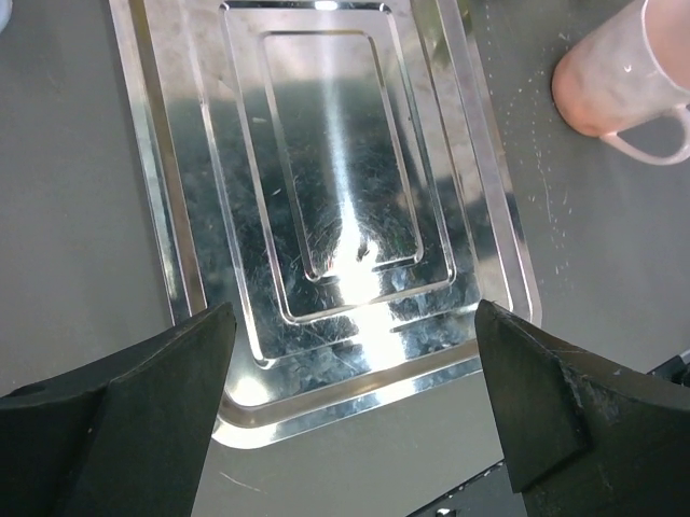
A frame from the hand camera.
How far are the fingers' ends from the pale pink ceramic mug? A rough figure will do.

Around 30 cm to the pale pink ceramic mug.

